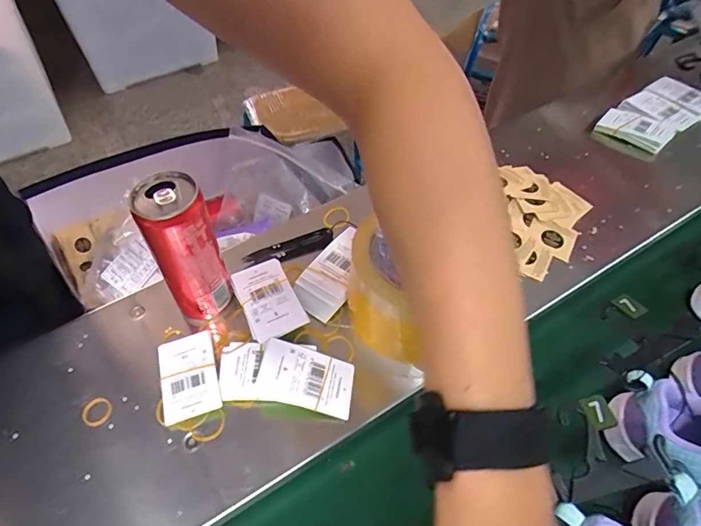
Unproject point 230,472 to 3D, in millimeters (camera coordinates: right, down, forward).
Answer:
(-97, 166, 350)

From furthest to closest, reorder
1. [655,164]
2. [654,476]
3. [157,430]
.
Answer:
[655,164] > [157,430] > [654,476]

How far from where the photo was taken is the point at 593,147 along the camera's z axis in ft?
2.042

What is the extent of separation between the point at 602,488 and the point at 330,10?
1.098 feet

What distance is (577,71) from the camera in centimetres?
75.7

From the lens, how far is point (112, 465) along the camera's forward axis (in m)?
0.346

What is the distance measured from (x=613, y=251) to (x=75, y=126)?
2.129m

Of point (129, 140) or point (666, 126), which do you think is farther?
point (129, 140)

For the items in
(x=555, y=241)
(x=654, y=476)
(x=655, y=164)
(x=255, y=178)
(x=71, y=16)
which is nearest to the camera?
(x=654, y=476)

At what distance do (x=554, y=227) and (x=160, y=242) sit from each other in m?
0.405

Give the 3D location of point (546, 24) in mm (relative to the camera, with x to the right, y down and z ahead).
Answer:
(303, -375, 747)

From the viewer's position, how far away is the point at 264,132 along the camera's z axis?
2.231 feet

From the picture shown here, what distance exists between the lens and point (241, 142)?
677 mm

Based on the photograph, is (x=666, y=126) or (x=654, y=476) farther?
(x=666, y=126)

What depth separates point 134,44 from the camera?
1927mm

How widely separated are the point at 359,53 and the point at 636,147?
523 millimetres

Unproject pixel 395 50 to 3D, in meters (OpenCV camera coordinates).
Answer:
(0.020, -0.102, 0.220)

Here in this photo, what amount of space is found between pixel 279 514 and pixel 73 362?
9.23 inches

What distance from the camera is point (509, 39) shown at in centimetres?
78.5

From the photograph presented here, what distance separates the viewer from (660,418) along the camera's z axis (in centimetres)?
36.3

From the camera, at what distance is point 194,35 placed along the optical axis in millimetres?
1888

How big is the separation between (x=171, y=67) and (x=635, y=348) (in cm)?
211.9

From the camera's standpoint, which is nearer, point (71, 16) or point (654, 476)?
point (654, 476)
